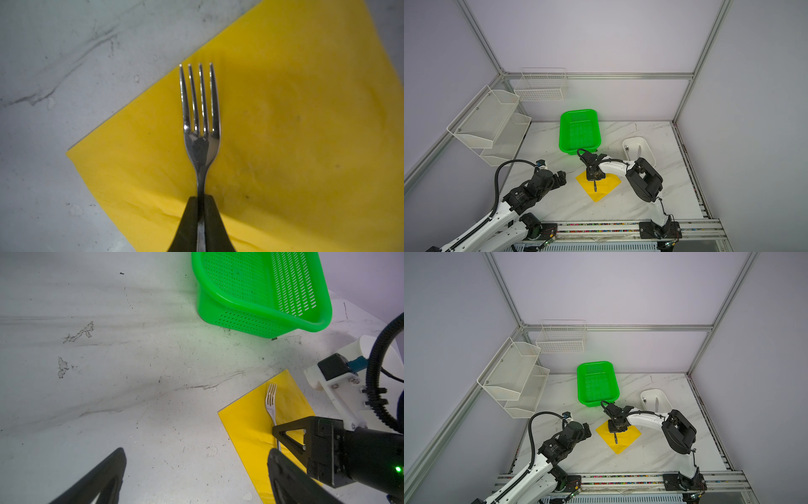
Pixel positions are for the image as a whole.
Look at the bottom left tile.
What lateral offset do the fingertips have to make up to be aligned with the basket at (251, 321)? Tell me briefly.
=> Roughly 0.098 meters to the right.
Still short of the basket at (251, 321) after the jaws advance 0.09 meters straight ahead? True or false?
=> True.
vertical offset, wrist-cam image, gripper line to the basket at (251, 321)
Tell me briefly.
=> Roughly 0.055 meters up.
